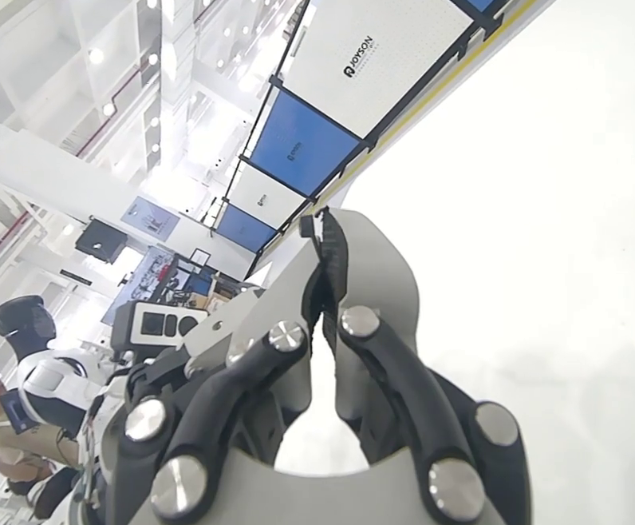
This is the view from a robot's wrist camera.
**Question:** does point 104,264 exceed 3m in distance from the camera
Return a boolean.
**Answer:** true

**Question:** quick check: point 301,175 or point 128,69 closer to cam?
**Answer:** point 301,175

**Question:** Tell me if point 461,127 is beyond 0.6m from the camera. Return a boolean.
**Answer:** false

